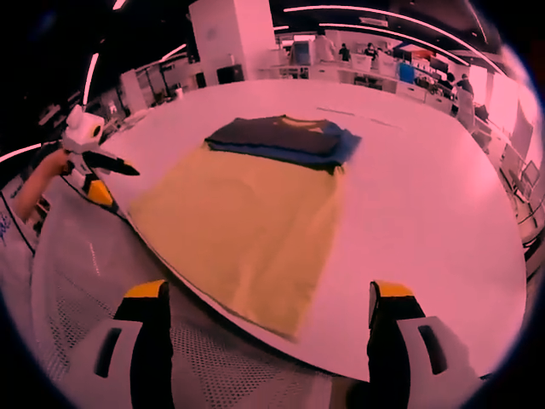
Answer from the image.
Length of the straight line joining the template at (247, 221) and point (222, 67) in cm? 292.8 centimeters
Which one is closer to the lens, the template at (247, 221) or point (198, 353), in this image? point (198, 353)
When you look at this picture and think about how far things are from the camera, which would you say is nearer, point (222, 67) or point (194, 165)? point (194, 165)
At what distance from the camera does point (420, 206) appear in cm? 20.2 centimeters
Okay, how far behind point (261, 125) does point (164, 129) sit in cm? 18.8 centimeters
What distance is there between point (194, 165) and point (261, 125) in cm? 20.1 centimeters
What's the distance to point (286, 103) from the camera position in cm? 56.7 centimeters
